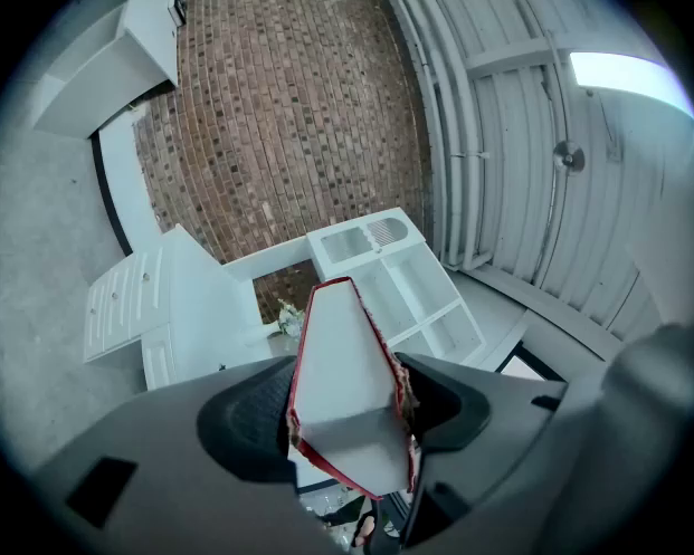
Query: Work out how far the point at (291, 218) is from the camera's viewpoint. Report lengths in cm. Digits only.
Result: 115.6
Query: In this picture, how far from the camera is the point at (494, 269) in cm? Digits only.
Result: 152.4
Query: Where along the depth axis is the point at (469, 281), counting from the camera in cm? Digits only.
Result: 168.9
